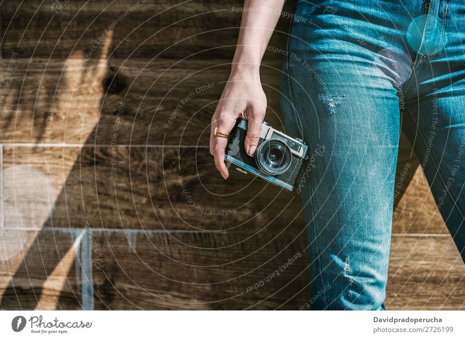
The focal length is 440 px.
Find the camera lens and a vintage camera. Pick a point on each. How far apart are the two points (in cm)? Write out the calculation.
Camera lens: pixel (274, 157), depth ~ 72.5 cm
Vintage camera: pixel (267, 155), depth ~ 71.8 cm
Gap in the image plane ~ 1.1 cm
Depth gap = 72.5 - 71.8 = 0.7 cm
Straight-line distance = sqrt(gap in the image plane**2 + depth gap**2) = sqrt(1.1**2 + 0.7**2) = 1.3 cm
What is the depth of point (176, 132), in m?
0.83
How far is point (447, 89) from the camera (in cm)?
69.8
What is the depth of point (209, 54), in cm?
82.0
